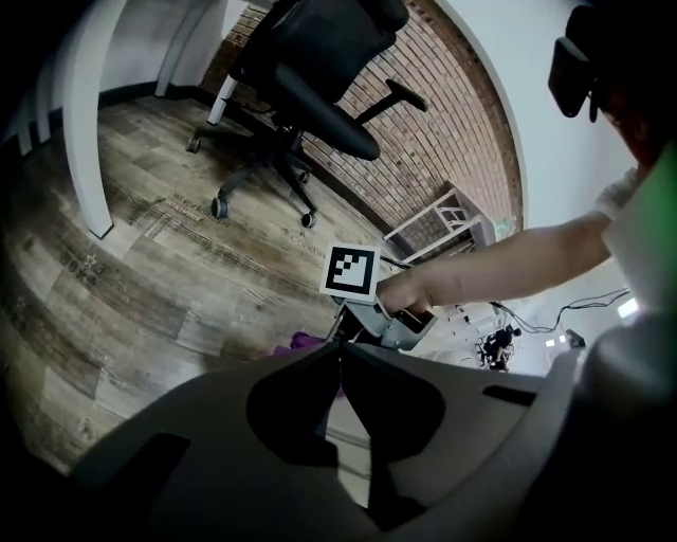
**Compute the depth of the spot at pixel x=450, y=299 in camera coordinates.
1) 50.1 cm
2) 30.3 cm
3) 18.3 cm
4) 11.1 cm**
3

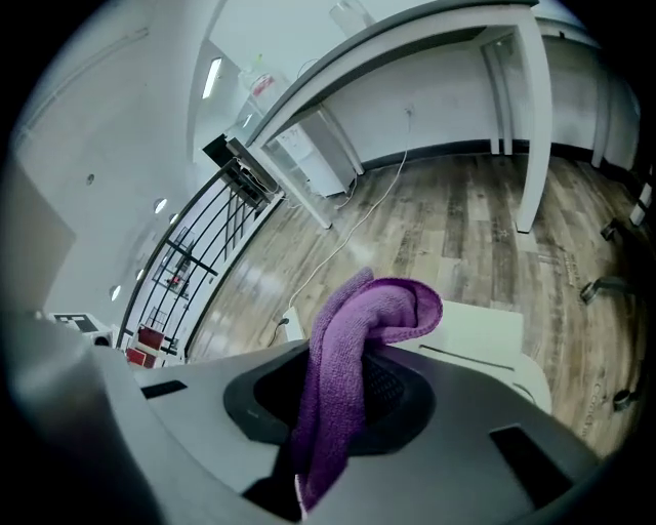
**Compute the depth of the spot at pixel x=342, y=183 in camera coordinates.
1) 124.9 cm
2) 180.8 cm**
1

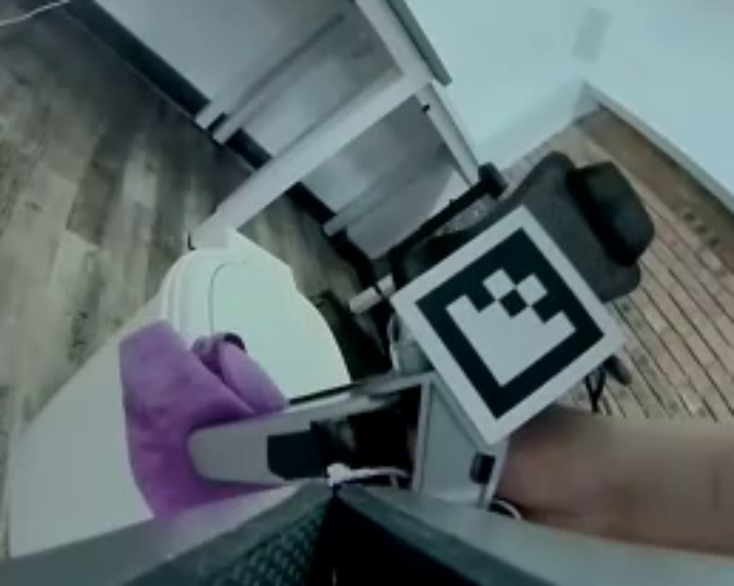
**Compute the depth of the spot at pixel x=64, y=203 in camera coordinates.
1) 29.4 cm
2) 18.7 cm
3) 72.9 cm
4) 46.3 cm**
3

